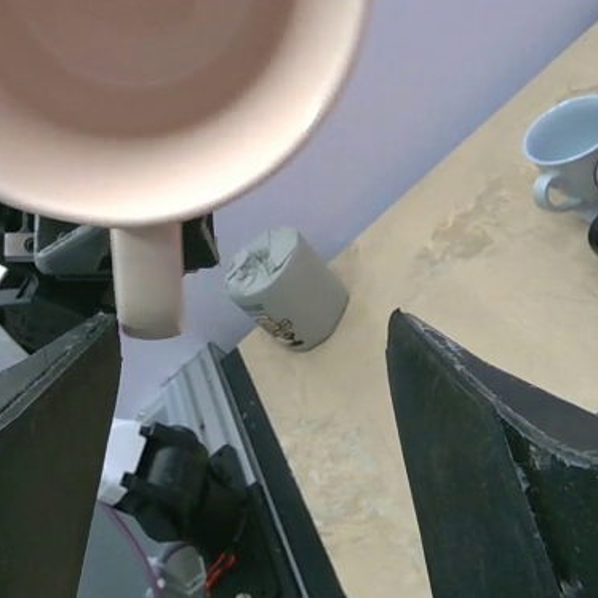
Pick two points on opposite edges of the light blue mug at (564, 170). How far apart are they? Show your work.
True span ~ 11.2 cm
Edges: (555, 211), (583, 96)
Apparent span = sqrt((583 - 555)**2 + (211 - 96)**2) = 118 px
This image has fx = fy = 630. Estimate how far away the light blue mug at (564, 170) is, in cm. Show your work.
Distance = focal length * true span / apparent span = 630 * 11.2 / 118 = 59.8 cm
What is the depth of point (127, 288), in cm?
13.4
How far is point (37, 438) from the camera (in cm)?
9.4
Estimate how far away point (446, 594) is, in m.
0.10
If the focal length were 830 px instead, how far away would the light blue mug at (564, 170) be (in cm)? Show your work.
Distance = focal length * true span / apparent span = 830 * 11.2 / 118 = 78.8 cm
